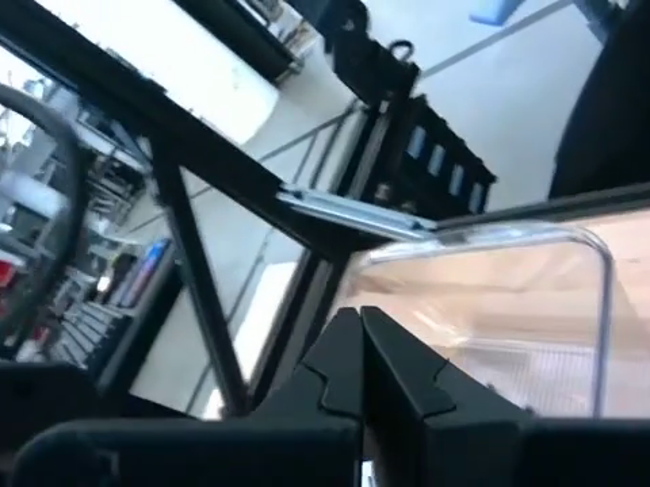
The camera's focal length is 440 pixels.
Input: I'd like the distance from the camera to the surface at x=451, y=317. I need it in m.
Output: 0.335 m
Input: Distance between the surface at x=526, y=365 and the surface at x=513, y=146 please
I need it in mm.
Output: 1548 mm
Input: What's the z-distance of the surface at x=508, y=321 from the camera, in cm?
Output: 29.6 cm
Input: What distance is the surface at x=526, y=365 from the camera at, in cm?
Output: 27.0 cm
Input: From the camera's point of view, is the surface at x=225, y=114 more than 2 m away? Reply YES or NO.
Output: YES
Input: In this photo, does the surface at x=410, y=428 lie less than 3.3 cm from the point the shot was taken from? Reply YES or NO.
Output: NO
